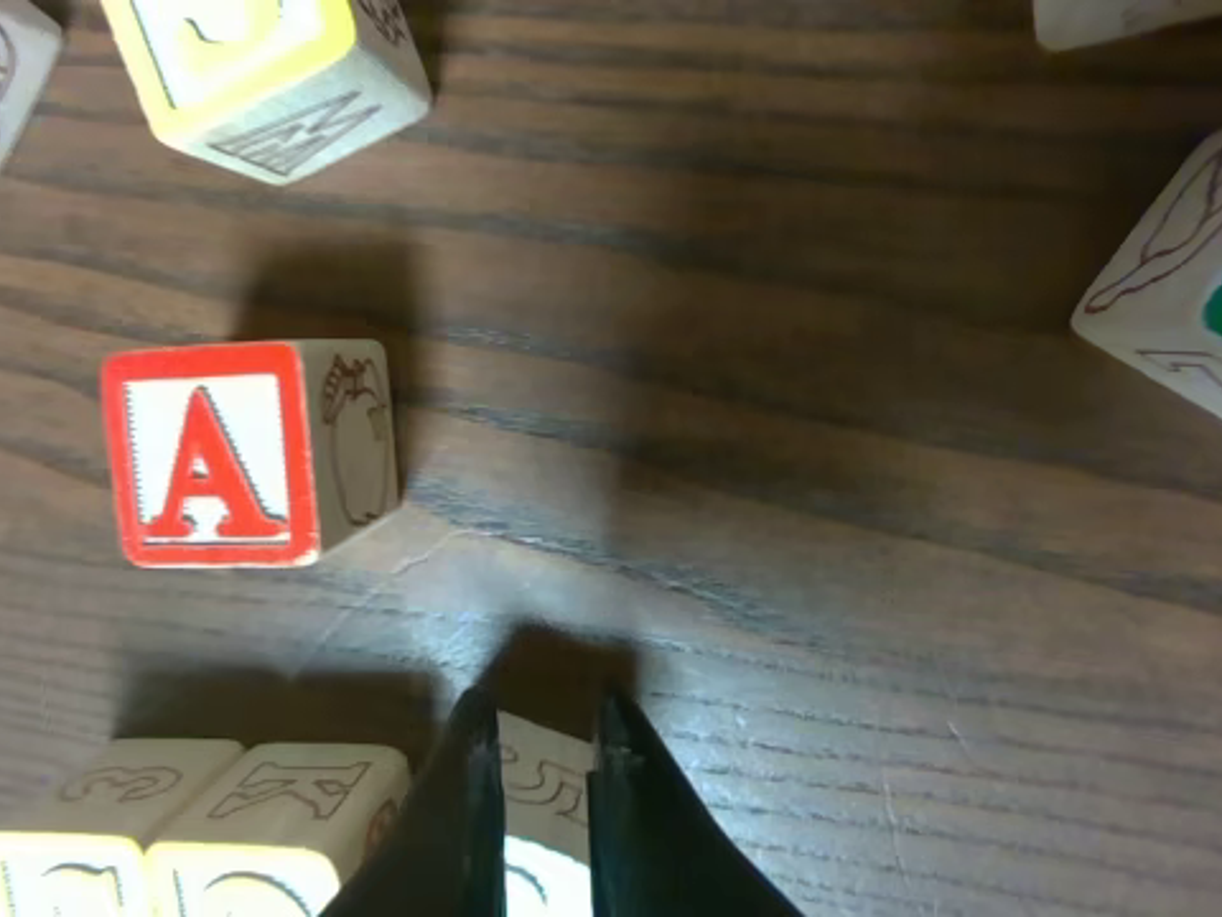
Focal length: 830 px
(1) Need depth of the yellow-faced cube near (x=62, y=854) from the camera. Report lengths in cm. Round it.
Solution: 12 centimeters
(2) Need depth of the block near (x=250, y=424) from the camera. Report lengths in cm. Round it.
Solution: 11 centimeters
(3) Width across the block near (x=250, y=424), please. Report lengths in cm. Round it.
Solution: 4 centimeters
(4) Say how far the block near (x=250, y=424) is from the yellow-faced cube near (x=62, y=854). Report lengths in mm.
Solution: 74 millimeters
